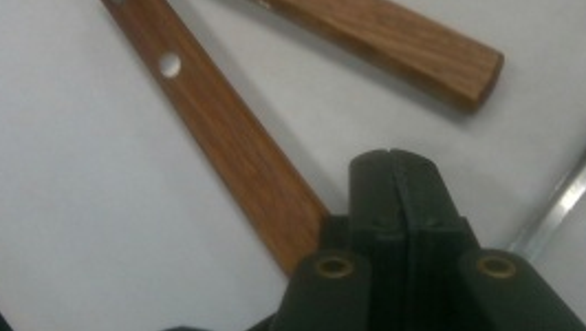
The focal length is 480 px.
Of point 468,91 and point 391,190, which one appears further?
point 468,91

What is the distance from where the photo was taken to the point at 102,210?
12.8cm

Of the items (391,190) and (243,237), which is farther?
(243,237)

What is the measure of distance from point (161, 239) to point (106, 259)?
15mm

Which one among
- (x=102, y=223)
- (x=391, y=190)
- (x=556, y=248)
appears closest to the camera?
(x=391, y=190)

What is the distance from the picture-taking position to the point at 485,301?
60 mm

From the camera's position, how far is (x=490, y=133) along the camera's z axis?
11.3 cm

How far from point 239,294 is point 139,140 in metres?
0.048

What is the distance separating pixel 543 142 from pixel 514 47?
0.085 ft

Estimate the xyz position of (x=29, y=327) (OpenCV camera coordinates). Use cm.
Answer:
(-6.4, 4.0, 12.5)

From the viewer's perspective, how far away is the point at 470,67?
4.21 inches

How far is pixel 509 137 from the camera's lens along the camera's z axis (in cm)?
11.2

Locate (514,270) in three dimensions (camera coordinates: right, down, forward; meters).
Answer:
(0.032, 0.015, 0.066)

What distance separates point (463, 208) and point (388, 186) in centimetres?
3.5

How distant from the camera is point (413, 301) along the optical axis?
2.90 inches

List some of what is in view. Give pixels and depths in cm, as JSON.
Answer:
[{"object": "knife handle", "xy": [210, 122], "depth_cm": 11.6}]

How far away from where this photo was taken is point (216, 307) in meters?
0.117

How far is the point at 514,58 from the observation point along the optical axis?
0.380ft
